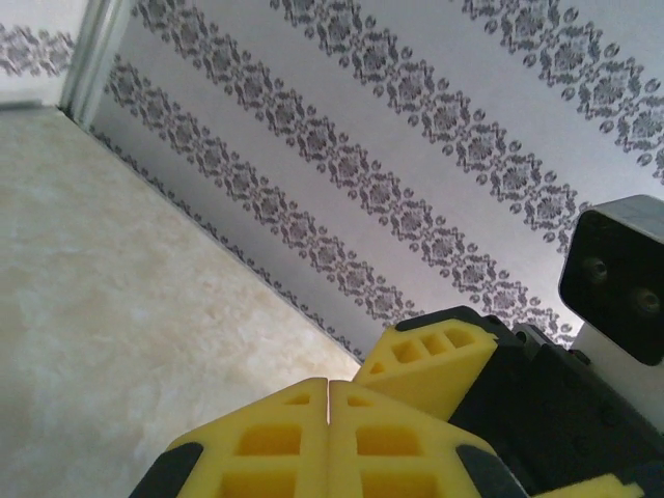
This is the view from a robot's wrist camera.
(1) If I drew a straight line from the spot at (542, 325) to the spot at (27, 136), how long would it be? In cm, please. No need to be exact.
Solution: It comes to 76cm.
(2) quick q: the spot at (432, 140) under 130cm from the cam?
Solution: Yes.
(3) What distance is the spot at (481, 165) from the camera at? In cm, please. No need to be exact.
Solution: I'd estimate 53cm.
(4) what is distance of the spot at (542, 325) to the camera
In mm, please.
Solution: I'd estimate 584mm.
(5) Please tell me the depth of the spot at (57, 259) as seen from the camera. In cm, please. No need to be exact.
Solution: I'd estimate 44cm.
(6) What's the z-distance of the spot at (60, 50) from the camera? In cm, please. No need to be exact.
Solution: Estimated at 59cm.
